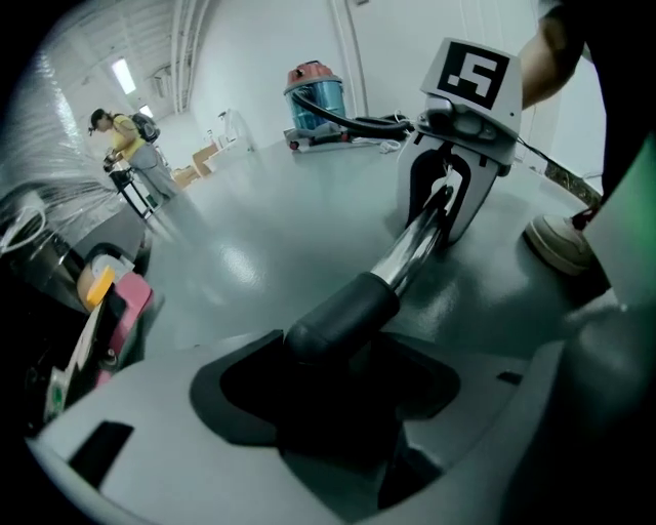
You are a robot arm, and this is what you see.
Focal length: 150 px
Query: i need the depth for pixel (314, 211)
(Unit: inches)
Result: That's 10.6 inches.
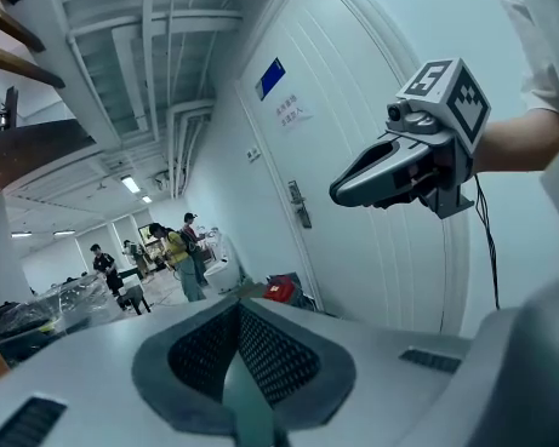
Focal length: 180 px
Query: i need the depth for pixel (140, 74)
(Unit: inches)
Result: That's 36.7 inches.
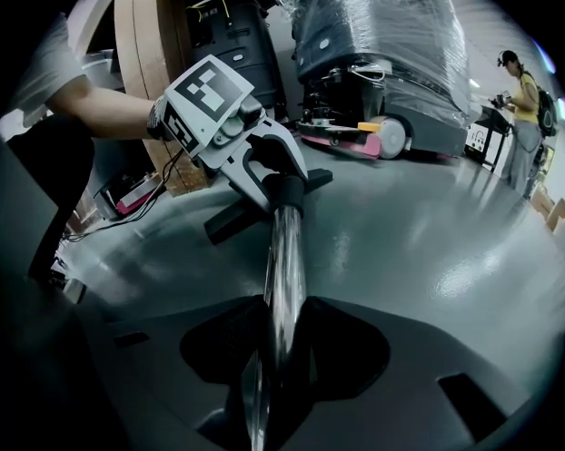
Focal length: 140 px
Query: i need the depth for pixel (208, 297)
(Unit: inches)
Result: That's 5.2 inches.
